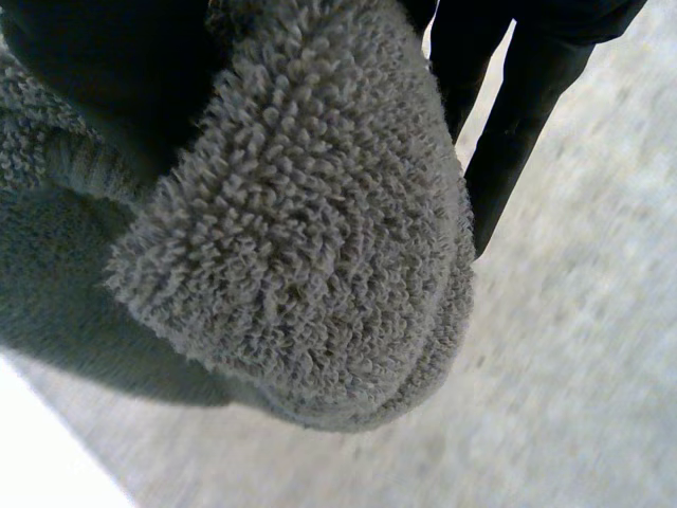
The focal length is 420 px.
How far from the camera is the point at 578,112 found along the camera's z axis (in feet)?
1.894

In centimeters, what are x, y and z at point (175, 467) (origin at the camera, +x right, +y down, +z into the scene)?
(-18.3, 24.8, 47.3)

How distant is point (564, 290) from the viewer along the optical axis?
516 millimetres

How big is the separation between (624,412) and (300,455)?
1.244ft

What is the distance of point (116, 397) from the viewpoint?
1.620 feet

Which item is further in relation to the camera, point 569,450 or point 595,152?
point 595,152

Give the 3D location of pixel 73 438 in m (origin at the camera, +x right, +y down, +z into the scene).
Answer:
(-0.302, 0.218, 0.477)

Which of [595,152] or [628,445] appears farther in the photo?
[595,152]

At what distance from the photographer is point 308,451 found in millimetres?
475

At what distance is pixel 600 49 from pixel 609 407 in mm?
498

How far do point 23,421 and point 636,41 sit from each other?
0.928m

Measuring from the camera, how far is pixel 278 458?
47.4cm

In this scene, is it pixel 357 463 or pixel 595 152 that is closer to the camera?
pixel 357 463

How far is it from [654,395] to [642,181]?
27.3cm

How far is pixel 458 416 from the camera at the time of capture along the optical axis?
0.482m

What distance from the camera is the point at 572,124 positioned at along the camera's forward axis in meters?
0.573

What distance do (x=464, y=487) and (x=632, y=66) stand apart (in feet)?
2.023

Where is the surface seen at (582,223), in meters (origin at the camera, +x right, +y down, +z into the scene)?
(0.321, -0.035, 0.537)

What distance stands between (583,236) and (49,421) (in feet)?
2.240

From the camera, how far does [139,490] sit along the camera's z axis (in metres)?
0.468

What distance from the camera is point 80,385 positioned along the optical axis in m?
0.497
